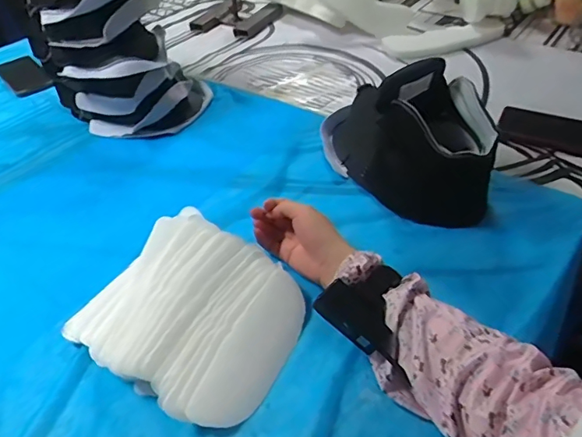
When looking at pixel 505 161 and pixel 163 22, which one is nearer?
pixel 505 161

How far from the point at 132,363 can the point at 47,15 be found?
1.817 ft

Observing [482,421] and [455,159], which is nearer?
[482,421]

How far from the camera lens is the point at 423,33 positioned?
0.927 m

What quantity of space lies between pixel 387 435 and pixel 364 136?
385mm

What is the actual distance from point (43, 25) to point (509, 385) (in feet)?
2.521

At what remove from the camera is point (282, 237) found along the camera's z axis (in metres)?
0.590

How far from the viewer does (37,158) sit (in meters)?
0.778

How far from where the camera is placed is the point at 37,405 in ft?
1.533

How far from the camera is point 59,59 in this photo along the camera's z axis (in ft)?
2.602

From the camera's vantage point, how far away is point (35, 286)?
585mm

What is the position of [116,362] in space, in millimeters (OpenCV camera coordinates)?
(-162, 133, 456)

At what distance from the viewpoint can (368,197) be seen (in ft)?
2.153

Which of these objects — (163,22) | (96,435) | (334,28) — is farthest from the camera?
(163,22)

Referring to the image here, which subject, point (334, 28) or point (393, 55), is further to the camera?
point (334, 28)

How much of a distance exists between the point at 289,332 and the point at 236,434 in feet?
0.363

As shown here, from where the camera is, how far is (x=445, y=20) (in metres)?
0.991

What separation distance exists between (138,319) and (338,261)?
211 mm

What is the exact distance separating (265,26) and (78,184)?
0.573 metres

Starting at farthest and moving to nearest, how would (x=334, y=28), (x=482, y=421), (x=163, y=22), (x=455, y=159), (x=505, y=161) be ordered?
(x=163, y=22), (x=334, y=28), (x=505, y=161), (x=455, y=159), (x=482, y=421)

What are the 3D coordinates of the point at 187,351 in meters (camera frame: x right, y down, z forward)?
(-0.099, 0.127, 0.469)

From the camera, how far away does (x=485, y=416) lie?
38.1cm

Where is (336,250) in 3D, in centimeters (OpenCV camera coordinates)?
(4.9, 3.4, 52.1)
